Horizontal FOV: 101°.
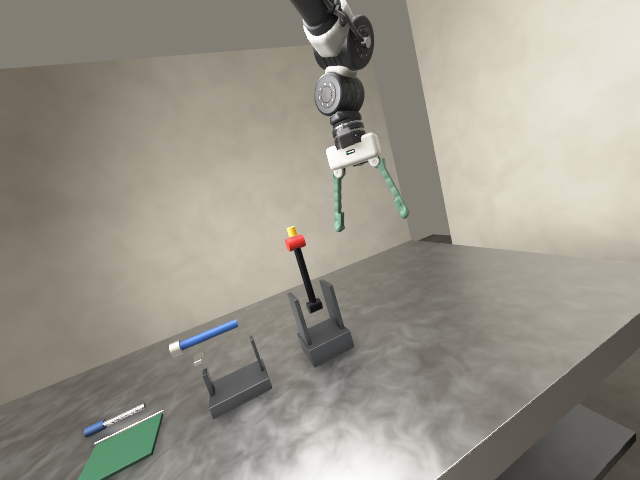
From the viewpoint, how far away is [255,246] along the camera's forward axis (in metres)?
3.146

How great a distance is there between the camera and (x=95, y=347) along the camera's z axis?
2.637 m

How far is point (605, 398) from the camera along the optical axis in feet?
4.059

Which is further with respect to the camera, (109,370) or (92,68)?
(92,68)

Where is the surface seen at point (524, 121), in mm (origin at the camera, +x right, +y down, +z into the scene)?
(1634, -947, 2108)

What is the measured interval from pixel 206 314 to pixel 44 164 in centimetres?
204.7

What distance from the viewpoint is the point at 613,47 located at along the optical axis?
1.580 metres

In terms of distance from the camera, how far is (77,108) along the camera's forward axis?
8.070 feet

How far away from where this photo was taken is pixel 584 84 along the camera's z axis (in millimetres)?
1739

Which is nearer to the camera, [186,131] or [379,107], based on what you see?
[186,131]

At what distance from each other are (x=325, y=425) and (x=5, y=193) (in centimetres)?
340.7

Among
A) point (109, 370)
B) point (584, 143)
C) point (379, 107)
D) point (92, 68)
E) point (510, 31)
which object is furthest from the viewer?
point (379, 107)

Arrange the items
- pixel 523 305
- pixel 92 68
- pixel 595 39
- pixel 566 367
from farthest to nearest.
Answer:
pixel 92 68
pixel 595 39
pixel 523 305
pixel 566 367

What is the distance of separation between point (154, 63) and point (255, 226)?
6.263 feet

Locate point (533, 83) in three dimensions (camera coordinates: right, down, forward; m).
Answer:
(1.601, -1.174, 1.980)

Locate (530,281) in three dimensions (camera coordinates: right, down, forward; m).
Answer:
(0.622, 0.123, 0.780)

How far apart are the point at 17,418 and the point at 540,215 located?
10.558 ft

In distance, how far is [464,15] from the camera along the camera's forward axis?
225.8 centimetres

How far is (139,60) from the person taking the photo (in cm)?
260.8

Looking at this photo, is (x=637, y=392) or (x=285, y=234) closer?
(x=637, y=392)

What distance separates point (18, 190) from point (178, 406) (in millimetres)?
2998

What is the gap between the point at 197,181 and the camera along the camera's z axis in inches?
113.02

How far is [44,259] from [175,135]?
1677mm
